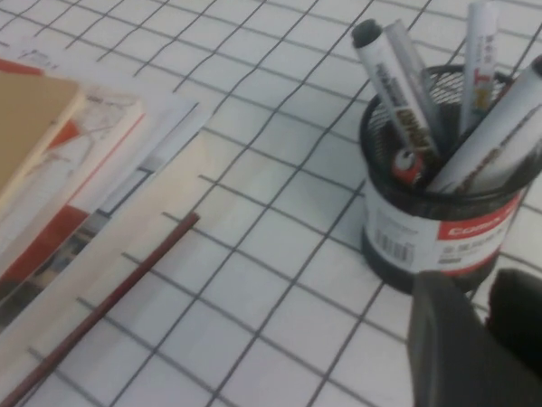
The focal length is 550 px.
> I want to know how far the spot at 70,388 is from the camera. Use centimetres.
32.0 cm
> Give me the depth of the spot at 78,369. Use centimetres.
32.6 cm
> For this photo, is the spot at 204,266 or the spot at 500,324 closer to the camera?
The spot at 500,324
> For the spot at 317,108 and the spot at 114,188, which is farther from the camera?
The spot at 317,108
